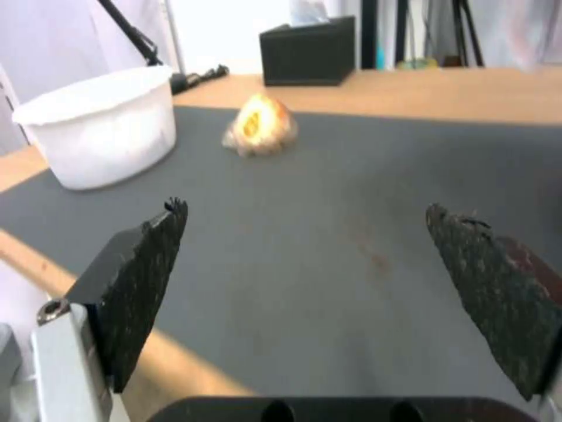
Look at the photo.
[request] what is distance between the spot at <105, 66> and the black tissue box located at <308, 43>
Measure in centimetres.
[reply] ~89 centimeters
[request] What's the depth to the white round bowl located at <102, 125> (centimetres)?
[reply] ~38 centimeters
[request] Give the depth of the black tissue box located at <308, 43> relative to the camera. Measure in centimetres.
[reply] ~63 centimeters
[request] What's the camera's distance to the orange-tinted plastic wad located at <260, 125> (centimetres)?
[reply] ~41 centimeters
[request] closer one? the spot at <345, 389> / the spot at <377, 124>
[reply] the spot at <345, 389>
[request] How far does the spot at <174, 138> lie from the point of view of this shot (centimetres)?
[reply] ~49 centimeters
